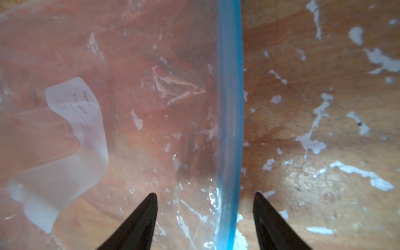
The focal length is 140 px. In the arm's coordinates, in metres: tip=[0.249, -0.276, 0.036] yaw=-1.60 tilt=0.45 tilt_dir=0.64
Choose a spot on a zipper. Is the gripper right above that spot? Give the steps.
Zipper: pixel (229, 108)
Spot straight below the gripper: (210, 180)
Gap right in the image ≈ 0.014 m
Gap up in the image ≈ 0.057 m
Image right, in the arm's axes = (cos(yaw), sin(yaw)) = (cos(-1.60), sin(-1.60)) = (-0.029, -1.000)
Image up, in the arm's axes = (-sin(yaw), cos(yaw)) = (1.000, -0.029)
Move = gap right × image right + gap up × image up = 0.014 × (-0.029, -1.000) + 0.057 × (1.000, -0.029) = (0.057, -0.016) m
New position = tip + move = (0.249, -0.276) + (0.057, -0.016) = (0.306, -0.292) m
Distance to move = √(0.057² + (-0.016)²) = 0.059 m
Lined up (within 0.02 m)? 0.059 ≥ 0.02, so no
